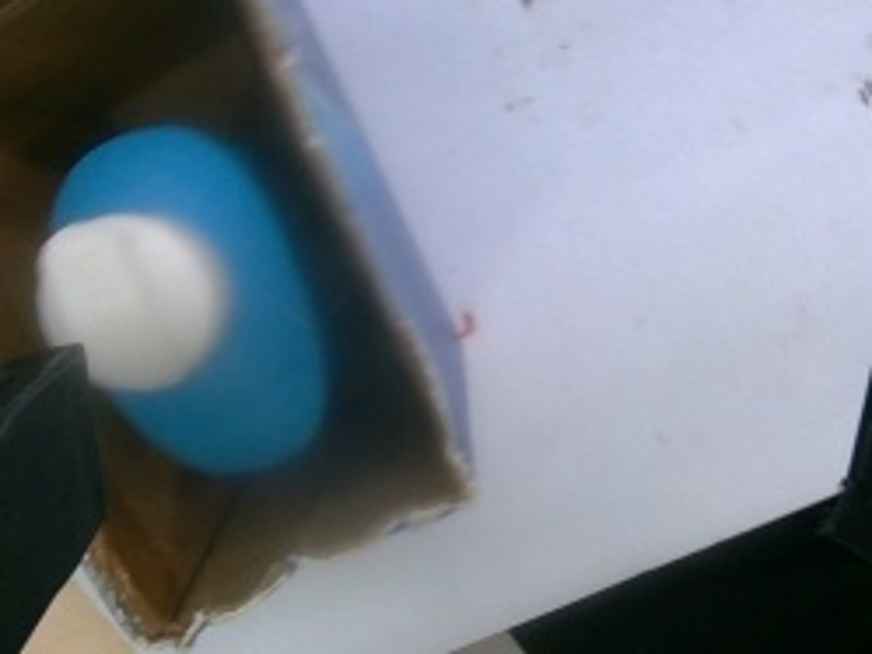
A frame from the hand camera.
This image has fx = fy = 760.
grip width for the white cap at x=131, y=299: 3.2 centimeters
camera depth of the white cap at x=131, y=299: 13.4 centimeters
